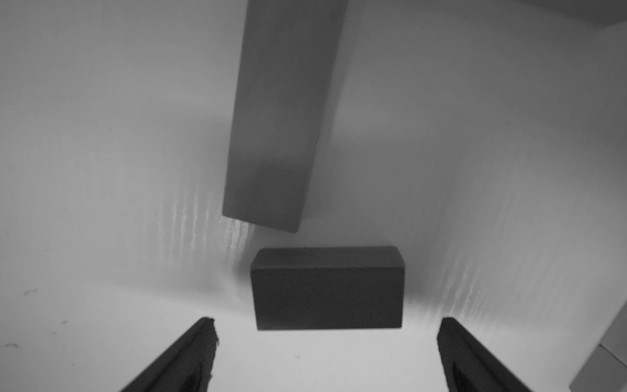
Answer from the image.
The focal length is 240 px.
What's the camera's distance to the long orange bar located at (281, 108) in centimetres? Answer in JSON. {"estimate_cm": 8.2}
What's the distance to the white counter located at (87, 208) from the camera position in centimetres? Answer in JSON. {"estimate_cm": 10.4}
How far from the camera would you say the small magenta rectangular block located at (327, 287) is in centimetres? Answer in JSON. {"estimate_cm": 9.6}
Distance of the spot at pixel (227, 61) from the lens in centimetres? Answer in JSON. {"estimate_cm": 8.9}
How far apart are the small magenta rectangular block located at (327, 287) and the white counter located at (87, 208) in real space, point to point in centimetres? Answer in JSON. {"estimate_cm": 10.3}
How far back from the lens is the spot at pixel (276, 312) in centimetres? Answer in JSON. {"estimate_cm": 9.9}
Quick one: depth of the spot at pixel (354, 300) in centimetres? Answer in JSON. {"estimate_cm": 9.6}
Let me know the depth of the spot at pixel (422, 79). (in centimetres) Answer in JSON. {"estimate_cm": 8.9}
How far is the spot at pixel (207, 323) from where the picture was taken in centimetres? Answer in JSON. {"estimate_cm": 9.3}
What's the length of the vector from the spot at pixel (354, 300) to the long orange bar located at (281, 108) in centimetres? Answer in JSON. {"estimate_cm": 7.3}
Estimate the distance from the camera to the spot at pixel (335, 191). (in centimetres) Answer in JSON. {"estimate_cm": 10.2}
